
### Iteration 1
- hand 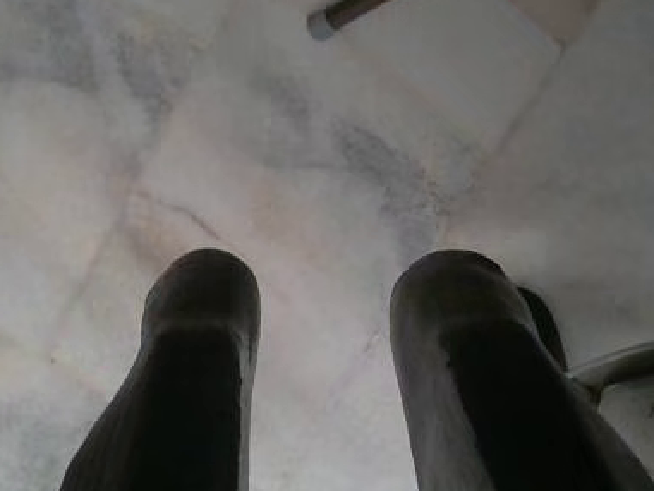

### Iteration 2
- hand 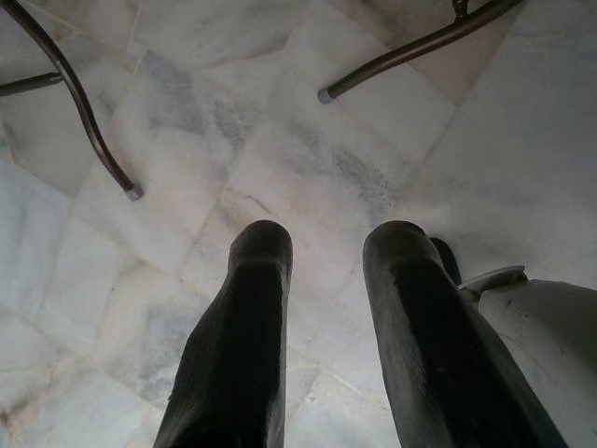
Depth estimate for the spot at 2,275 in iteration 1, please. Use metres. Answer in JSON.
{"value_m": 0.714}
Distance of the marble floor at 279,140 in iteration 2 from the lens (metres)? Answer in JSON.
{"value_m": 0.678}
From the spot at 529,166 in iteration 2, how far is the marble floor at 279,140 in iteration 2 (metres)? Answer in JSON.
{"value_m": 0.401}
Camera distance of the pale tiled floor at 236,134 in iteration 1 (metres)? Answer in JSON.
{"value_m": 0.678}
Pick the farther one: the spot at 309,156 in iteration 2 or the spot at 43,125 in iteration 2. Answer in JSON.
{"value": "spot at 43,125 in iteration 2"}
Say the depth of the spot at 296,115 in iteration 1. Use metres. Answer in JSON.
{"value_m": 0.670}
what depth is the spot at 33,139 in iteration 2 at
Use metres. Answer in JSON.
{"value_m": 0.801}
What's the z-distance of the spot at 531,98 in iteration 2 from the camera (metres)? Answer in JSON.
{"value_m": 0.595}
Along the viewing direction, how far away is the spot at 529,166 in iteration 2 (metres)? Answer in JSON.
{"value_m": 0.597}
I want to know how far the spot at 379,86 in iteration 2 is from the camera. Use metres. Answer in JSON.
{"value_m": 0.640}
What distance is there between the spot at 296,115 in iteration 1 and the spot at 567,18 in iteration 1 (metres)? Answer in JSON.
{"value_m": 0.250}
